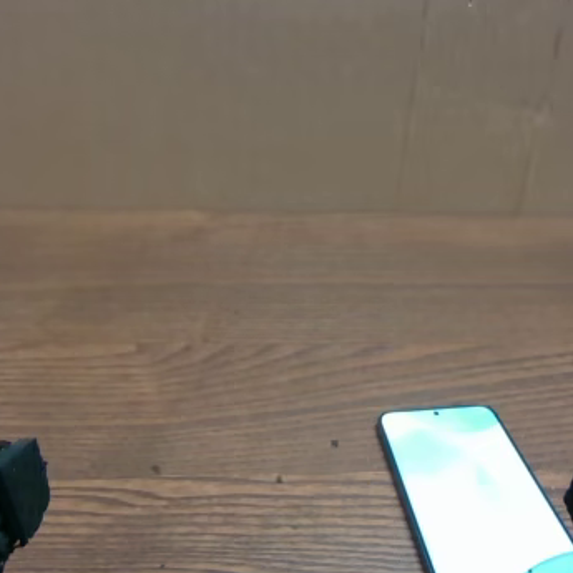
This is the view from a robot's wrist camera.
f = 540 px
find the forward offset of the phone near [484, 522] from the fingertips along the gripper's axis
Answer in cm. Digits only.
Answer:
11.8
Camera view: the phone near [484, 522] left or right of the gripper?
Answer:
right
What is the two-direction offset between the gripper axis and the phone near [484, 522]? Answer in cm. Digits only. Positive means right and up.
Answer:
[9.9, -15.5]
